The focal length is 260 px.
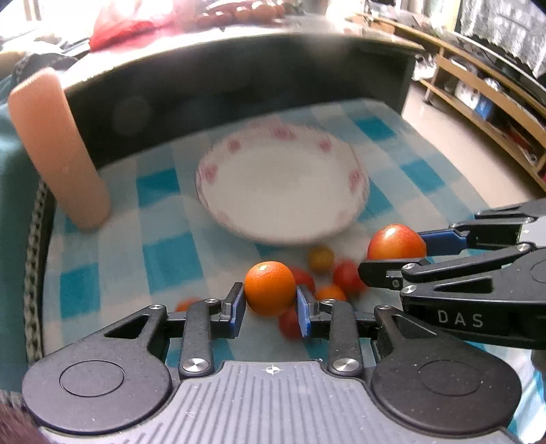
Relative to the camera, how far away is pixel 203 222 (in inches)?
10.21

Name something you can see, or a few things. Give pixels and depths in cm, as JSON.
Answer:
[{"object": "checked worktop", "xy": [164, 246], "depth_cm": 24.1}, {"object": "empty plate", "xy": [355, 178], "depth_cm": 26.5}]

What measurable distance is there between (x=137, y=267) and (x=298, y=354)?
17.1 cm

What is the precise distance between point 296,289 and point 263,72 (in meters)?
0.297

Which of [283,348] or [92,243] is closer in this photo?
[283,348]

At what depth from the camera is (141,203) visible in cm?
27.4

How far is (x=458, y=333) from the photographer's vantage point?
0.074 meters

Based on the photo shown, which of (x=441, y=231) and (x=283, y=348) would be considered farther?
(x=283, y=348)

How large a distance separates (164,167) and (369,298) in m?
0.288

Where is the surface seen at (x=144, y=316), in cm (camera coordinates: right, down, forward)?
(-5.1, 3.4, 8.9)

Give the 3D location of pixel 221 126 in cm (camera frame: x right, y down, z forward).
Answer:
(-7.4, -15.3, 34.7)

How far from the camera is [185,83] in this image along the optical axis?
0.890ft

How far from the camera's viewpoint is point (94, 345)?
2.38 inches

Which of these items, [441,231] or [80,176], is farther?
[80,176]

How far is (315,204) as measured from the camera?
26.7 cm

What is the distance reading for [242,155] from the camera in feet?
0.984

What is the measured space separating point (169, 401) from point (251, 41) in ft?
1.121

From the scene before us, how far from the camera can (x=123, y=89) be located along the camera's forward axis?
235 millimetres
